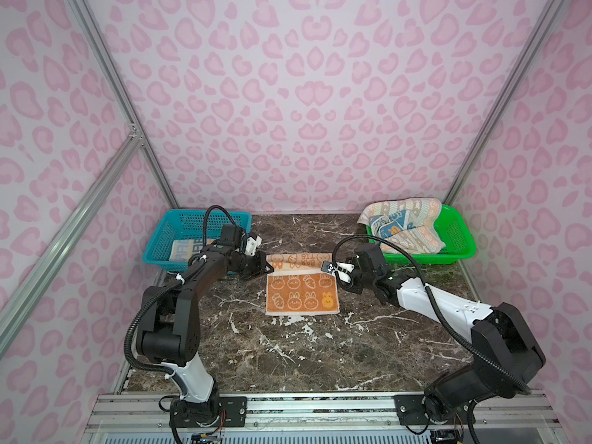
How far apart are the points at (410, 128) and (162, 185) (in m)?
0.963
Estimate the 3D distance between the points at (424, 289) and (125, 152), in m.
0.924
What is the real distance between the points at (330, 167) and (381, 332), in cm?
63.0
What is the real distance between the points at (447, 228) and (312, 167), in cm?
59.8
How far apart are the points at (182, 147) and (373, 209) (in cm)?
77.0
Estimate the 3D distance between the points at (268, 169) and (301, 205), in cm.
23.4
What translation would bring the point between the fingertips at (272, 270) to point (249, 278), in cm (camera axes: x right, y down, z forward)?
-6.7, 1.7, -6.8
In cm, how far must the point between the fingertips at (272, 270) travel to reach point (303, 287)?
14.9
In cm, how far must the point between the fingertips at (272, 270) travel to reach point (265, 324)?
17.9
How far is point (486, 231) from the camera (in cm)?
101.4
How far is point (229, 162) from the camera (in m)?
1.071
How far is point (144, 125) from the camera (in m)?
0.950
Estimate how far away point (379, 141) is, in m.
1.014
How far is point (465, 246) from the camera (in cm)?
102.4
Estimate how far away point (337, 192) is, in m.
1.188
